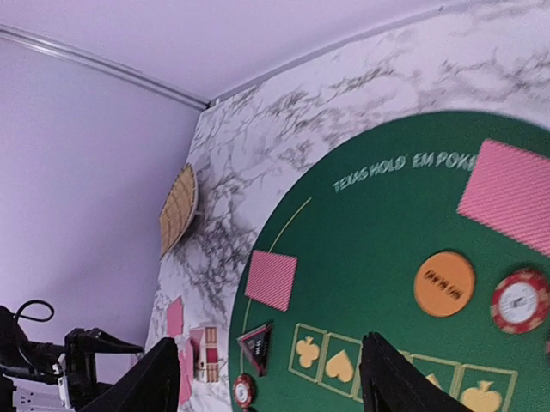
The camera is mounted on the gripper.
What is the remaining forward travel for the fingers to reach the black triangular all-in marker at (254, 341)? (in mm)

roughly 173 mm

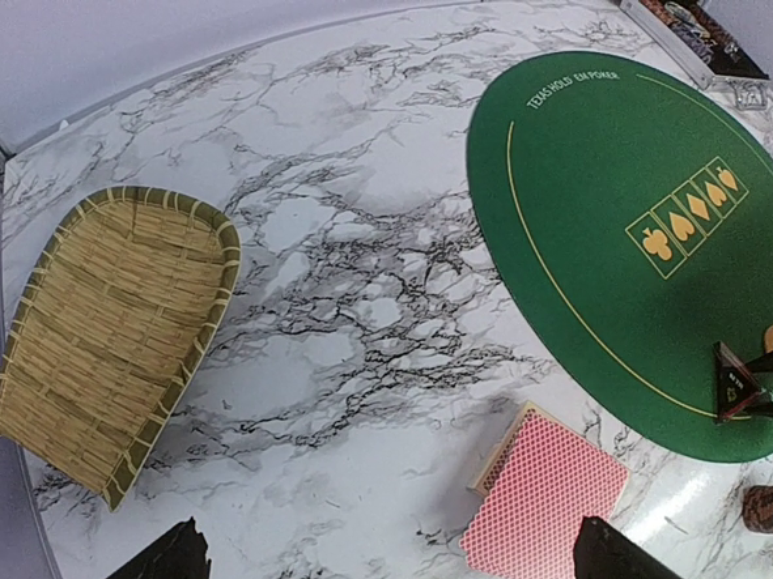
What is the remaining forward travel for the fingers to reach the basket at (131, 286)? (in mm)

roughly 209 mm

